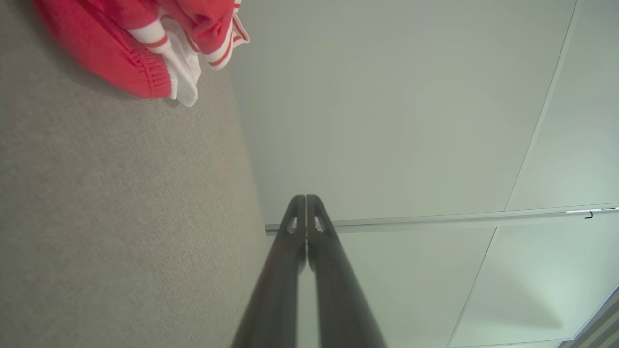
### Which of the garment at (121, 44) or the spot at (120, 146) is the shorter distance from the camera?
the garment at (121, 44)

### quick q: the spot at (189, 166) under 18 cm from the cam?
no

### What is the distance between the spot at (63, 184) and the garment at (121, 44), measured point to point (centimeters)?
8.9 cm

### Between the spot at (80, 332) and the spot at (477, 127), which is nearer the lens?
the spot at (80, 332)

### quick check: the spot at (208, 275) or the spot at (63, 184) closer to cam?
the spot at (63, 184)

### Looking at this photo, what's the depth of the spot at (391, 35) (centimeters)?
42.1 cm

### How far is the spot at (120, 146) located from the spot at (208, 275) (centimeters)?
17.6 cm

